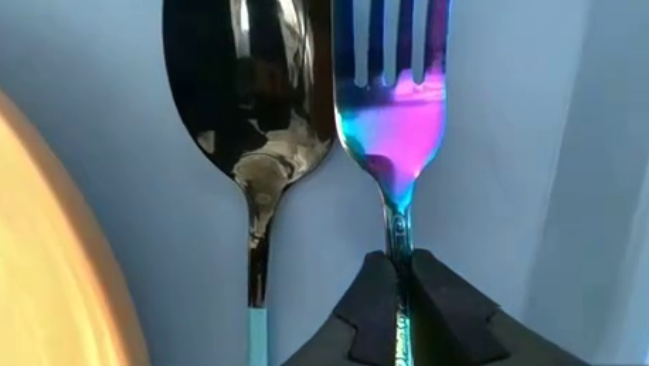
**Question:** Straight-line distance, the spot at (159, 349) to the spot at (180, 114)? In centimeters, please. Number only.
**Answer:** 7

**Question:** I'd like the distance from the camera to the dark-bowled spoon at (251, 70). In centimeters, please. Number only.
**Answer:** 11

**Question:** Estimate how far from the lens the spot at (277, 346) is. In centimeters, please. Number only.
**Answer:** 13

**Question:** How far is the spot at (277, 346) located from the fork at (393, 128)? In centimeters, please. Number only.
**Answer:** 7

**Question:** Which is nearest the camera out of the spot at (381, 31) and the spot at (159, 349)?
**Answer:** spot at (381, 31)

